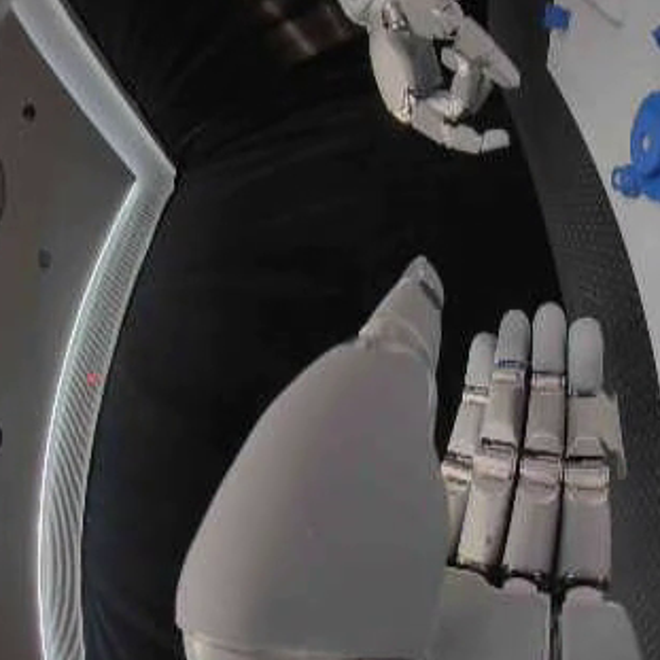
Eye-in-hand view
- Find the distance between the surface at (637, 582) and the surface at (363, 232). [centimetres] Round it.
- ~90 centimetres
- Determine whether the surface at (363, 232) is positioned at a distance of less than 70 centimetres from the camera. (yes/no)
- No.
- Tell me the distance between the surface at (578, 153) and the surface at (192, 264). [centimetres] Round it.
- approx 135 centimetres
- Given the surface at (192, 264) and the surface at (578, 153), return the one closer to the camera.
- The surface at (578, 153) is nearer.
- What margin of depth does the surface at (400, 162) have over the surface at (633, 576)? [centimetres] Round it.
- Just about 87 centimetres.
